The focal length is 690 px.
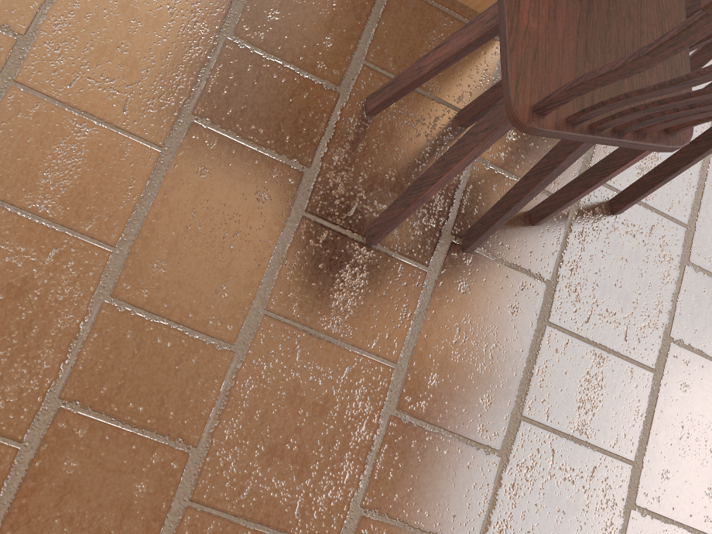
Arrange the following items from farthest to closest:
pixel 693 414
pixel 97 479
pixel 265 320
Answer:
pixel 693 414 > pixel 265 320 > pixel 97 479

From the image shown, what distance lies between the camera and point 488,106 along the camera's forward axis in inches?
75.8

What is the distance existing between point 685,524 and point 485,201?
3.83 feet

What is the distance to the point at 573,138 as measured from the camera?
1218 mm

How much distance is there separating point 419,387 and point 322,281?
407mm

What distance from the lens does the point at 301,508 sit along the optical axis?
5.82 ft

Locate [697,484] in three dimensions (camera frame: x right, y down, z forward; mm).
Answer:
(1071, 681, 2154)

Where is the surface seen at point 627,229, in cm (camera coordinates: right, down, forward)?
(89, -12, 226)

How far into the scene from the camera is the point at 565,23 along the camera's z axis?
124 cm

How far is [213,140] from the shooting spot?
6.19 feet

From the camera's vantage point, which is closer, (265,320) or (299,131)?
(265,320)

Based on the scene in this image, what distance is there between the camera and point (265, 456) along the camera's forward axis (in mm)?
1770

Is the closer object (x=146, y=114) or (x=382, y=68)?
(x=146, y=114)

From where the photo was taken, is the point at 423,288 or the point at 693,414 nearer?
the point at 423,288

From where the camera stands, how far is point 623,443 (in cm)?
210

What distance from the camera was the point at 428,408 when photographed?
193cm

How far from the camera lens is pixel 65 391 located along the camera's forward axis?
1655mm

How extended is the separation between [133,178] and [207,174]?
0.64 ft

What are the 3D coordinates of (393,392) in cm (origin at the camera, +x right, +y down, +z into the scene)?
(10, 35, 191)

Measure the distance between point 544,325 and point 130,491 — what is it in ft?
4.13

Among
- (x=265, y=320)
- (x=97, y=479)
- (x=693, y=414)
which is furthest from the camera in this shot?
(x=693, y=414)

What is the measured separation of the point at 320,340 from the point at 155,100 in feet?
2.60

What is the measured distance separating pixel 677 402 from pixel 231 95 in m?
1.67
